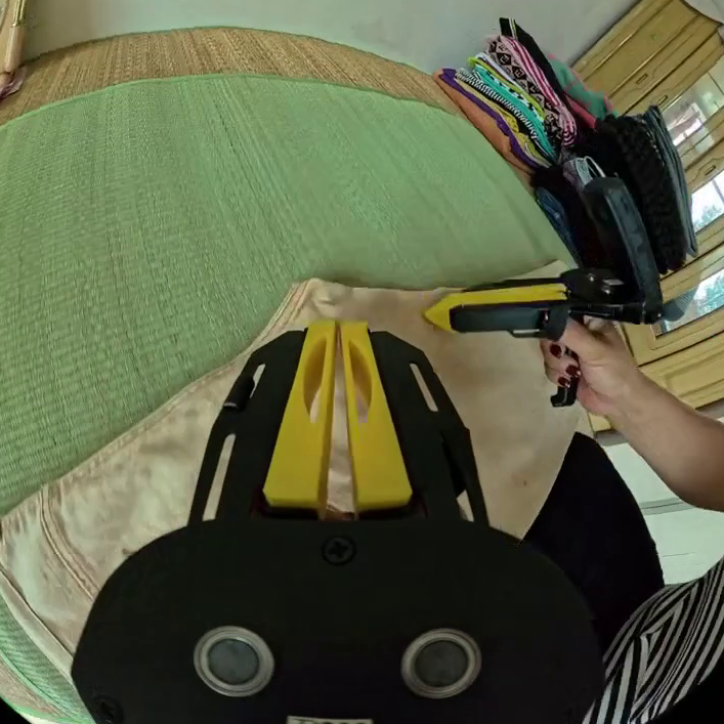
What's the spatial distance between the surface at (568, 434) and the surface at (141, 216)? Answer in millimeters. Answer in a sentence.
They're about 615 mm apart.
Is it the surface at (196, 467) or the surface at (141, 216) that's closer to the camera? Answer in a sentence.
That's the surface at (196, 467).
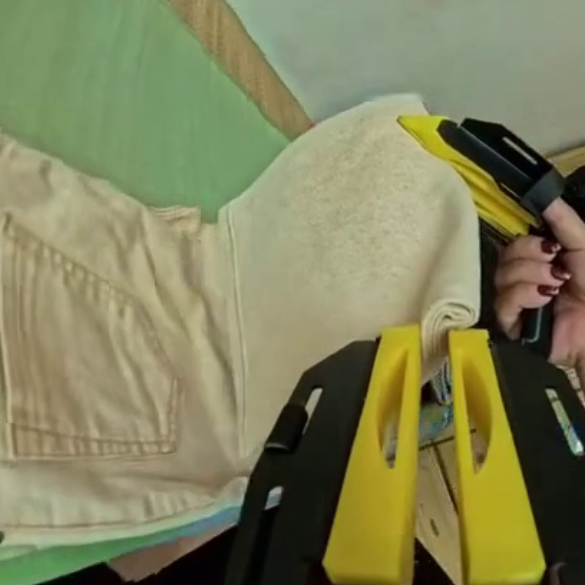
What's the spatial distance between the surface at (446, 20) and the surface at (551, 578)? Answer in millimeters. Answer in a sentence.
They're about 1414 mm apart.
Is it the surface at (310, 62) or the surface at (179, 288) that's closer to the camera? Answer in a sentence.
That's the surface at (179, 288).
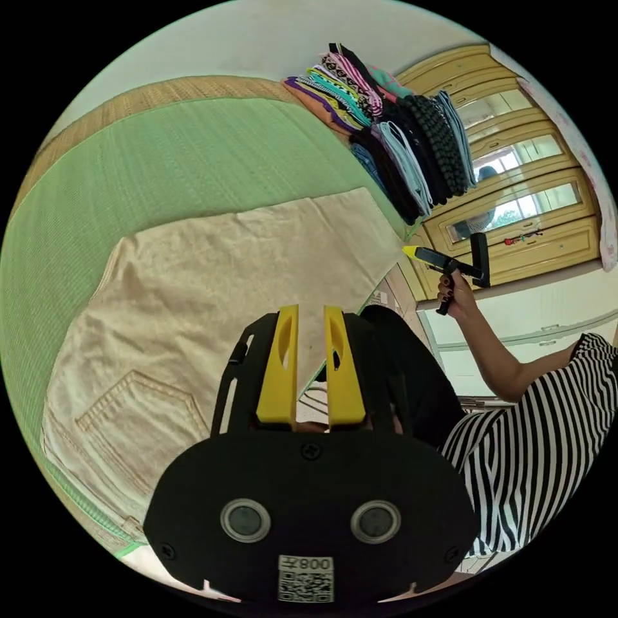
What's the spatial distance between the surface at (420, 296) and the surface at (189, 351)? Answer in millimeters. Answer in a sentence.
They're about 2191 mm apart.
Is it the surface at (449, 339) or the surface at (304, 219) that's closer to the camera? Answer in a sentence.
That's the surface at (304, 219).
